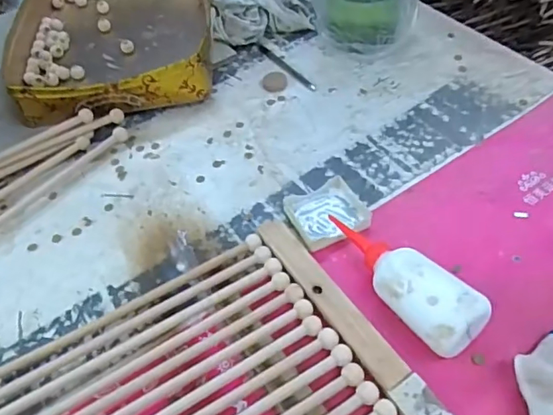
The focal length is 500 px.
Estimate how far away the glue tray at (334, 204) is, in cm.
56.2
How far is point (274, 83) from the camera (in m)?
0.726
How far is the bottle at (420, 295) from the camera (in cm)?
47.6
